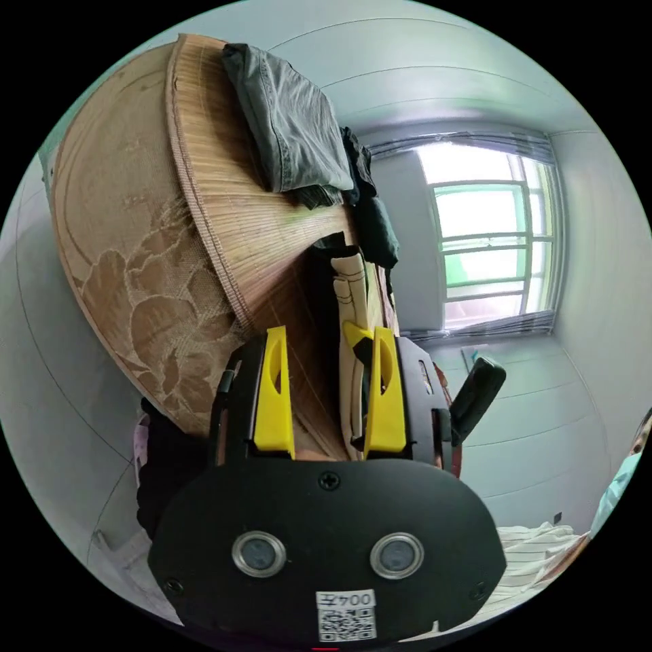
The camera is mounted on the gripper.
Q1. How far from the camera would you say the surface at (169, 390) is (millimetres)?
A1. 174 millimetres.

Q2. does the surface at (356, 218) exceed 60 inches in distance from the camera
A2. No.

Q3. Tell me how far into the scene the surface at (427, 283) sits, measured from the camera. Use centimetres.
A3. 255.7 centimetres.

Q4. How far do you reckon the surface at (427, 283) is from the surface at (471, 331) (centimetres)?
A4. 123.8 centimetres.

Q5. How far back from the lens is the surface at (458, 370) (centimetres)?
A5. 254.1 centimetres.

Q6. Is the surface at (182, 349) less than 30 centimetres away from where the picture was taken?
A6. Yes.

